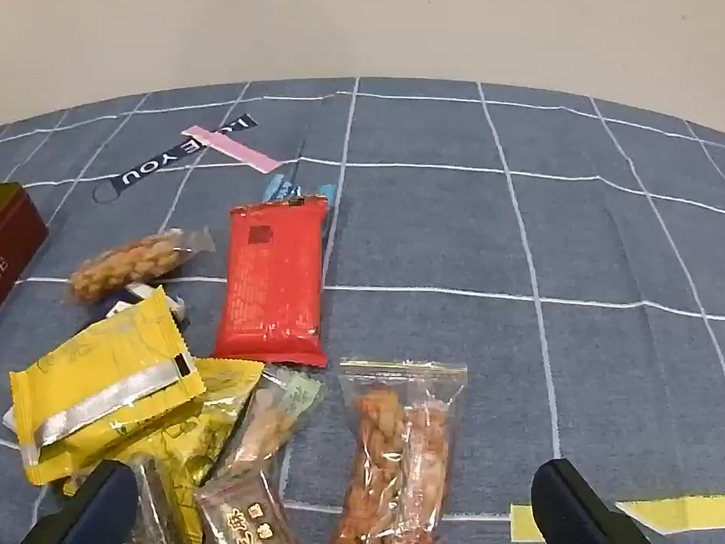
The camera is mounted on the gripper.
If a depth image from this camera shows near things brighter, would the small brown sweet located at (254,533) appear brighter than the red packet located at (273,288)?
Yes
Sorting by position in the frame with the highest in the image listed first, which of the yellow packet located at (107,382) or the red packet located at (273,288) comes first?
The red packet
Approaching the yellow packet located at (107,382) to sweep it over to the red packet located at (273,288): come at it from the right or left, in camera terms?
Left
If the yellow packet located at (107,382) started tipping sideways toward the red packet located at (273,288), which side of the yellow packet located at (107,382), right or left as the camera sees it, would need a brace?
Right
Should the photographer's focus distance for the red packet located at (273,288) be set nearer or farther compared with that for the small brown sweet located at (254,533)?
Farther
